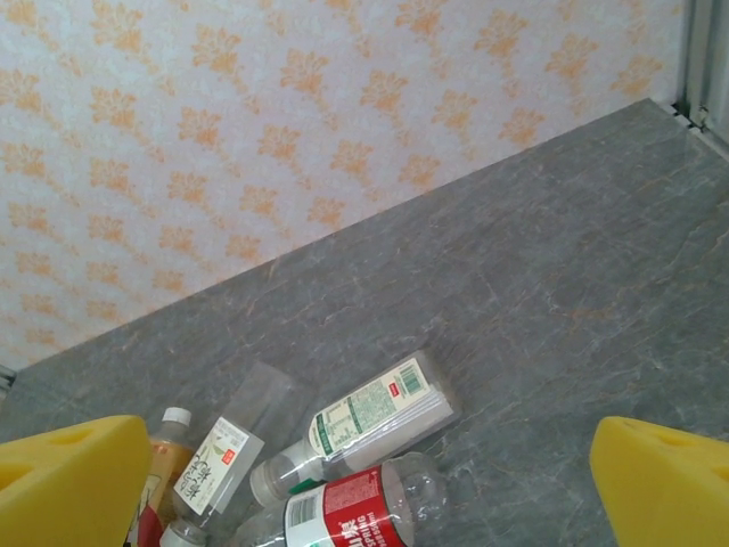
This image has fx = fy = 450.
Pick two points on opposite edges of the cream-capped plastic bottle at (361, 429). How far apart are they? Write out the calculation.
Actual span: about 20.6 cm
Endpoints: (254, 494), (444, 380)
Span in the image = sqrt((444 - 254)^2 + (494 - 380)^2) = 222 px
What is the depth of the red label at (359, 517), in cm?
36.3
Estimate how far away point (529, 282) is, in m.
0.471
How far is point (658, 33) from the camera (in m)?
0.504
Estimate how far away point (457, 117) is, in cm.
55.6
